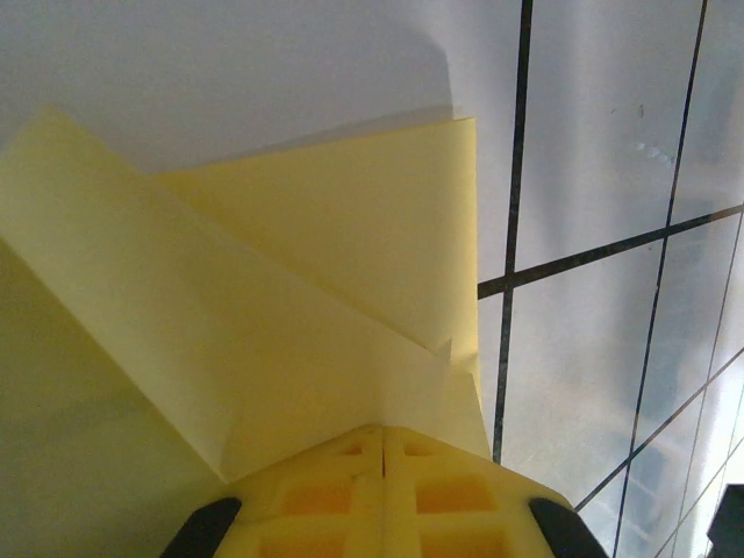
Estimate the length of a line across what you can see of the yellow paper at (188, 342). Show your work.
True size ≈ 2.5 cm
Opposite edges: (151, 400), (249, 247)
Size in the image = √((249 − 151)² + (400 − 247)²) = 182 px
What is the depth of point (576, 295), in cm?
13.7
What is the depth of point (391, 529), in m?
0.058
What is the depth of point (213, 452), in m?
0.071
